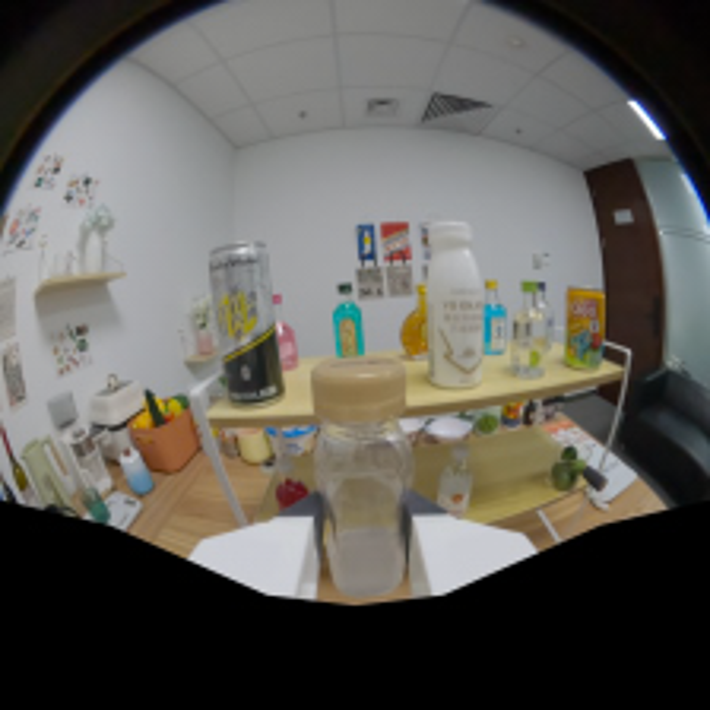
What distance is the shelf at 524,391 from the camera at?
a) 0.2 m b) 0.4 m c) 0.1 m d) 0.9 m
a
What distance is the point at 299,134 from the camera at?
a) 1.1 m b) 0.7 m c) 1.7 m d) 2.6 m
c
What distance is the point at 255,185 from the camera at?
a) 1.8 m b) 2.9 m
a
What distance is the point at 366,521 from the camera at? I need it in m. Roughly is fine.
0.1 m
What distance is the point at 480,442 from the camera at?
a) 0.2 m b) 0.4 m c) 0.8 m
b
